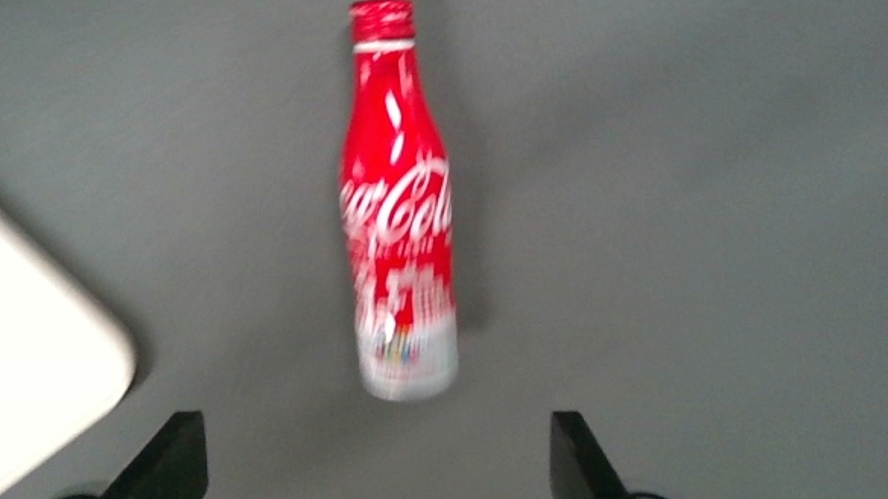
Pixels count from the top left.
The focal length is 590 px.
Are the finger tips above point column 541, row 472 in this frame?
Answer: yes
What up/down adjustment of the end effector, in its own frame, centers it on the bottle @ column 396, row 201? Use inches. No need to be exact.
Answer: up 2 inches
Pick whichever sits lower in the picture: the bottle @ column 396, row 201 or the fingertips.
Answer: the fingertips
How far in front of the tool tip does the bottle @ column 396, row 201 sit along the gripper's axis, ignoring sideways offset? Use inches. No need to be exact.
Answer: about 4 inches
